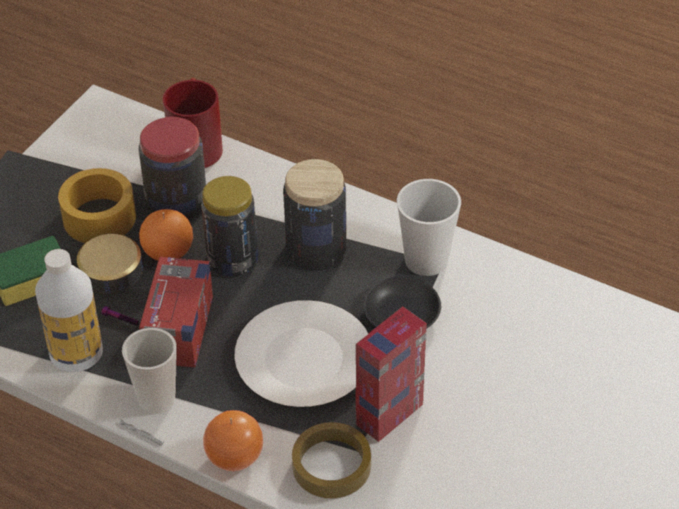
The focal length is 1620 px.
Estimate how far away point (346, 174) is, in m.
3.50
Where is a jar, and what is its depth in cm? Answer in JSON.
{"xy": [315, 213], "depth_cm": 210.1}
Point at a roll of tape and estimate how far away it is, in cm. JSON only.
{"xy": [91, 190], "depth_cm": 226.7}
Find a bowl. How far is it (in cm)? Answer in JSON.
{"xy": [399, 296], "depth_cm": 214.3}
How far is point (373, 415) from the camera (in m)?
1.96
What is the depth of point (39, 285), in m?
1.99
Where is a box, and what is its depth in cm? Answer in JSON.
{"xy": [390, 373], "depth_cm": 190.8}
